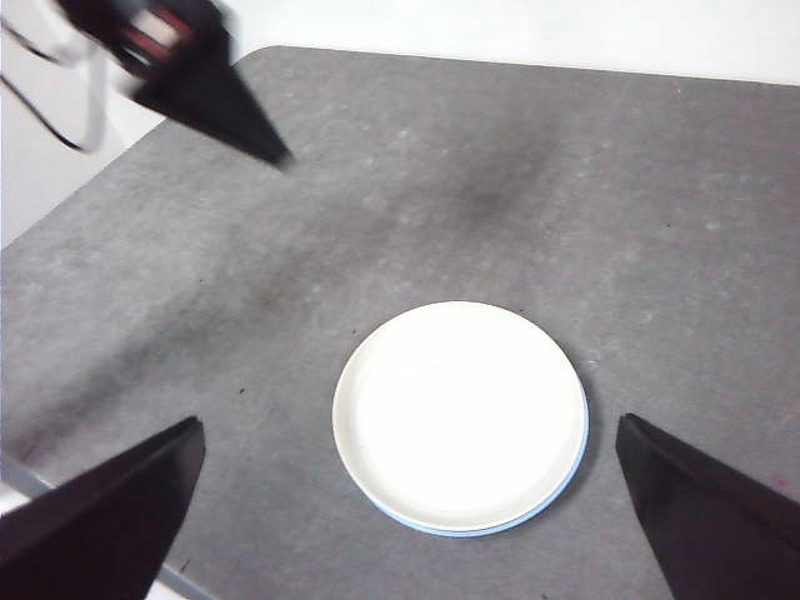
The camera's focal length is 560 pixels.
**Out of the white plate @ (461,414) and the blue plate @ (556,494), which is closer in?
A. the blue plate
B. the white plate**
A

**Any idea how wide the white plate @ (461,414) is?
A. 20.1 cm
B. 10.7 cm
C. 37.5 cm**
A

